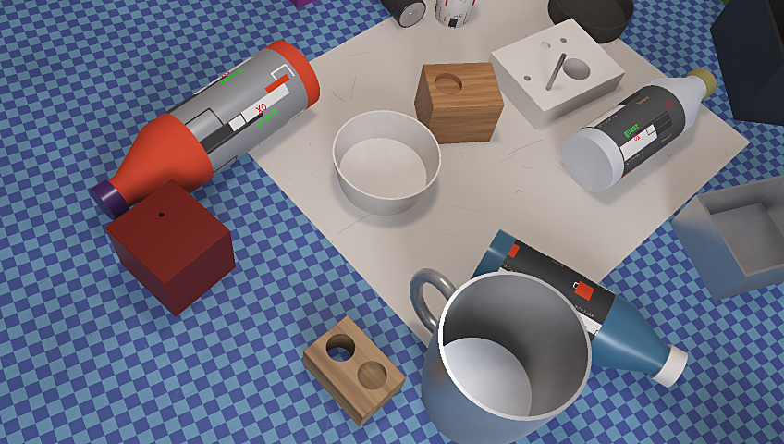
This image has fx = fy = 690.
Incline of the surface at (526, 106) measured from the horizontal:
90°
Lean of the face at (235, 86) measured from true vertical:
89°
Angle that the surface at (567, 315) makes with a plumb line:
0°
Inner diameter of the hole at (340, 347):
0.021 m
